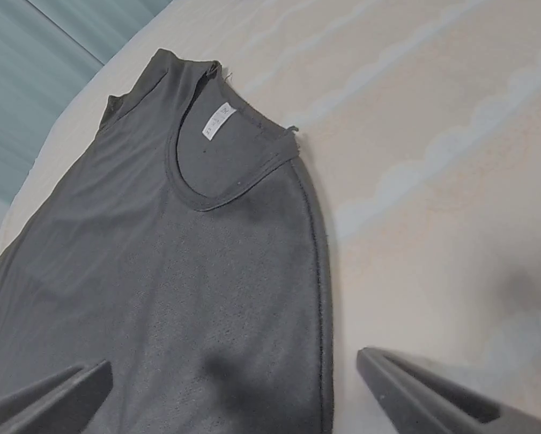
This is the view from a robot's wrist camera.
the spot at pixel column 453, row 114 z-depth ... 4.7 inches
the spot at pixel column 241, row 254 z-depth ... 5.5 inches
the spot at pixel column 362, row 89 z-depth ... 6.2 inches
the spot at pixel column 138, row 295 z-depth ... 6.5 inches
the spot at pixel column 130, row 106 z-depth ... 13.9 inches
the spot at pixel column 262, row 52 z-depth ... 9.5 inches
